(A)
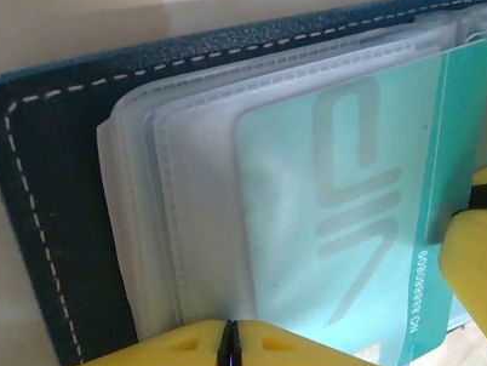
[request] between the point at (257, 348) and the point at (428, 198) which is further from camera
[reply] The point at (428, 198)
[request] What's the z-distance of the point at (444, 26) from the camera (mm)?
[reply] Approximately 87 mm
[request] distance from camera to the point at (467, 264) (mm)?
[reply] Approximately 99 mm
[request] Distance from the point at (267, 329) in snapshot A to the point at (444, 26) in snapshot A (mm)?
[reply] Approximately 63 mm
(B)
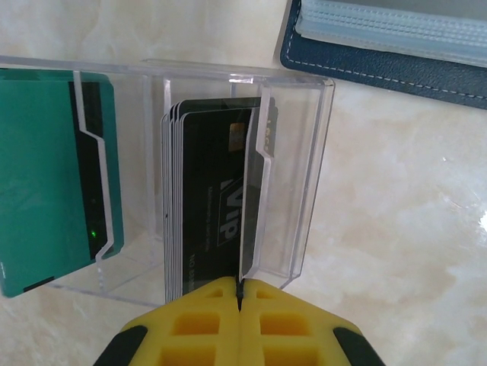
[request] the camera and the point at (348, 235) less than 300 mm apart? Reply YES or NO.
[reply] YES
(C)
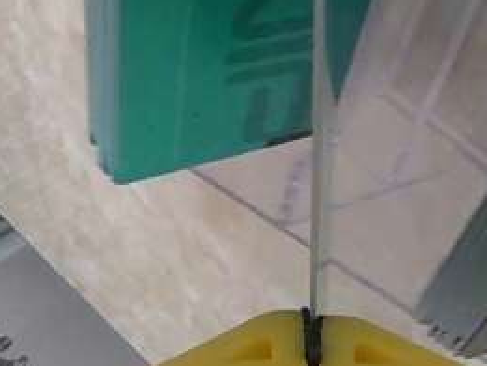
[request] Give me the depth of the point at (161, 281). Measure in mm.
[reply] Approximately 399 mm
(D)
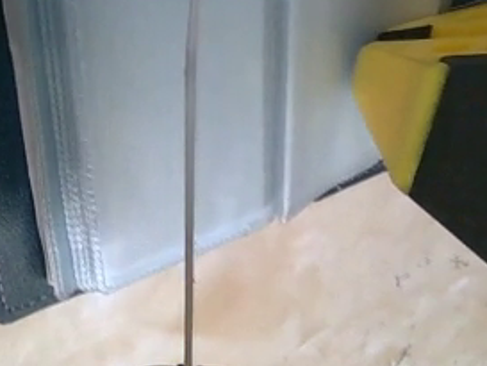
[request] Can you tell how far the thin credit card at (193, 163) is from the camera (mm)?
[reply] Approximately 171 mm
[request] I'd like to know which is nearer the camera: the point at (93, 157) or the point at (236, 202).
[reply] The point at (93, 157)
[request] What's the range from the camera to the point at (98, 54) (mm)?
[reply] Approximately 145 mm
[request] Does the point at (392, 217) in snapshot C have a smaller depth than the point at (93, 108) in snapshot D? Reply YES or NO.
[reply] NO
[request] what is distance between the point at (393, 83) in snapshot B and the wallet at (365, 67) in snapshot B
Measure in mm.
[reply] Approximately 13 mm
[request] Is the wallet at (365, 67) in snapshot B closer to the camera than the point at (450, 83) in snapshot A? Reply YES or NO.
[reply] NO
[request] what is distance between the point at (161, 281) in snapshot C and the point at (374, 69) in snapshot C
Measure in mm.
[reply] Approximately 237 mm
